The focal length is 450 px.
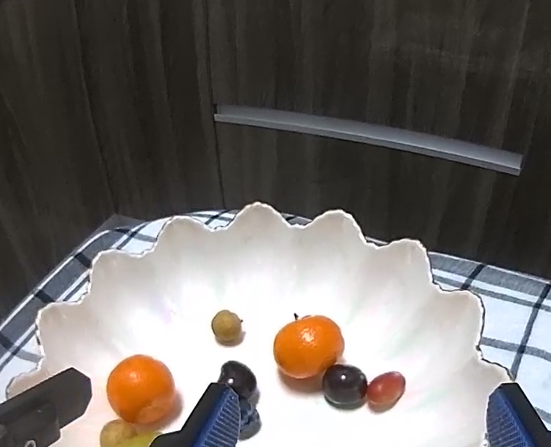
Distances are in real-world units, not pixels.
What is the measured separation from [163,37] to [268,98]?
264 millimetres

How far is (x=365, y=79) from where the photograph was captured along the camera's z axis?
0.718 metres

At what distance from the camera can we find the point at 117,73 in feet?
3.120

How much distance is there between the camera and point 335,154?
822 millimetres

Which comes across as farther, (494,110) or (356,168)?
(356,168)

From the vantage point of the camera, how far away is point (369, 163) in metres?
0.797

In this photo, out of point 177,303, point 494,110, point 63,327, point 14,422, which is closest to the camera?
point 14,422

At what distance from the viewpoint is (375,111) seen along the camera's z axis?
0.743 metres

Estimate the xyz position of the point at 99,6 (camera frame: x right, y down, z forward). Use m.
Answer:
(-0.407, -0.480, 0.870)

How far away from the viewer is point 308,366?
266mm

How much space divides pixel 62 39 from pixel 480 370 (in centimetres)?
105.2

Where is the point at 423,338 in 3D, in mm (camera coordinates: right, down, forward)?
(95, 74, 276)

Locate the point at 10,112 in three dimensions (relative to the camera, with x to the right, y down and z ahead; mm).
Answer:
(-579, -246, 836)

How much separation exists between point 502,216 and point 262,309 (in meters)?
0.572

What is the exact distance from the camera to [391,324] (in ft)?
0.976

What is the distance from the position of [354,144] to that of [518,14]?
365 mm

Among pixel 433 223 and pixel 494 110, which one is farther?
pixel 433 223

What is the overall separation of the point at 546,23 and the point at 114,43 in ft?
2.758

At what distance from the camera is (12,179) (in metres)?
0.882

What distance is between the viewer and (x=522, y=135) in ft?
2.090

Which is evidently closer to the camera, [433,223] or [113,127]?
[433,223]

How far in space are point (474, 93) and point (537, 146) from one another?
135 mm

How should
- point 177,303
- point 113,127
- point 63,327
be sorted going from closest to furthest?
point 63,327
point 177,303
point 113,127
